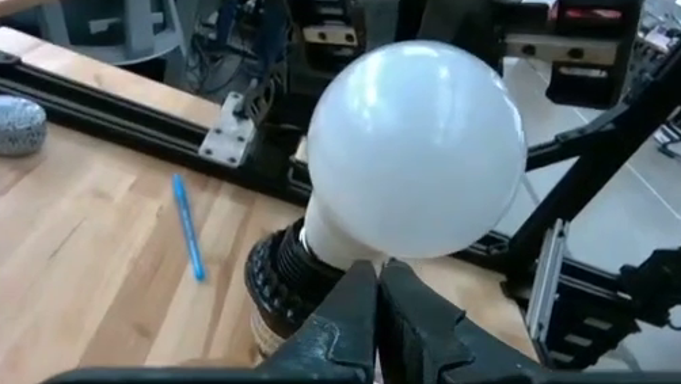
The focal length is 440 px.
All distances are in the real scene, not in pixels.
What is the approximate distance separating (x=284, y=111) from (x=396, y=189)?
0.389 meters

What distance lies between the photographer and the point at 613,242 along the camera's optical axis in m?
2.855

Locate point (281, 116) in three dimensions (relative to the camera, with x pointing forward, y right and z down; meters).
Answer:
(0.488, -0.065, -0.083)

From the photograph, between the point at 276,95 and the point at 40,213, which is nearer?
the point at 40,213

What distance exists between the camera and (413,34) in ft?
0.745

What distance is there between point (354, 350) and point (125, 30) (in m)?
1.519

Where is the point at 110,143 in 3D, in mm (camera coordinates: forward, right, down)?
(510, -268, -57)

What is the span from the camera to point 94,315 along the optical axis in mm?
340

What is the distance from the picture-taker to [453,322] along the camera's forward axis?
71mm

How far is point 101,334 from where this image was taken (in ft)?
1.082

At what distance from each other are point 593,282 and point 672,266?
103 millimetres

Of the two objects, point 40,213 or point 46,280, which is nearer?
point 46,280

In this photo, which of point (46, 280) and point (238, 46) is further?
point (238, 46)

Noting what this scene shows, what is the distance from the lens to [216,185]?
0.523m

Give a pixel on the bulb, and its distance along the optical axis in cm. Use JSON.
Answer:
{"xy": [414, 148], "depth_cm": 11.0}

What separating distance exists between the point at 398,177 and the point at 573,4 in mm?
134

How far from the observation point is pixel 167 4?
1.506m

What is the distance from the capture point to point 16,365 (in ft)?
0.955
